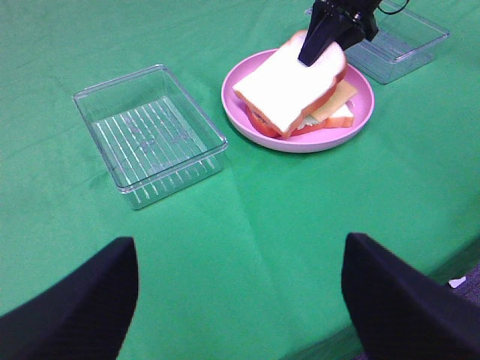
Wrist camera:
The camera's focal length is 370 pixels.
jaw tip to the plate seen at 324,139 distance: 391 millimetres
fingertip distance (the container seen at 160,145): 391 millimetres
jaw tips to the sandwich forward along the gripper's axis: 362 millimetres
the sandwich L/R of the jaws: right
